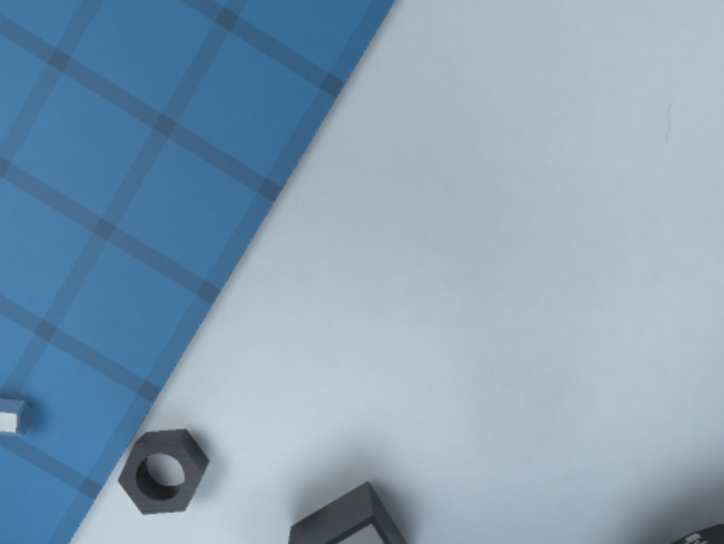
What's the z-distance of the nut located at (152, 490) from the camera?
The nut located at (152, 490) has a depth from the camera of 170 mm.
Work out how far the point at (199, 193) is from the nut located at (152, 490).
In the real scene, the point at (199, 193) and the nut located at (152, 490) are separated by 80 mm, point to point.
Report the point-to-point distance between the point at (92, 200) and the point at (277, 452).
Measured in 3D, the distance from the point at (92, 200) to the point at (277, 452) is 83 mm.
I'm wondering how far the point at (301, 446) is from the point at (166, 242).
In the real scene, the point at (166, 242) and the point at (301, 446) are separated by 66 mm, point to point.
